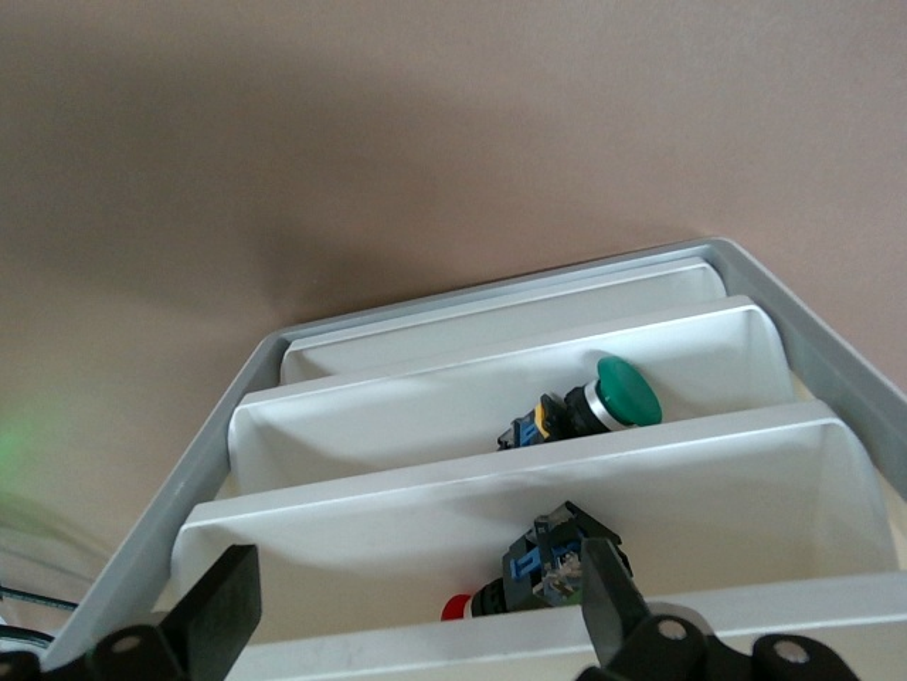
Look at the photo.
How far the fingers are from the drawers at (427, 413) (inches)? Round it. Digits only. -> 5
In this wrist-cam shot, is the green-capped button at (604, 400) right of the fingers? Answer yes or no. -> Yes.
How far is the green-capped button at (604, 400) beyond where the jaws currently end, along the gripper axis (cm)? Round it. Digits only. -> 8
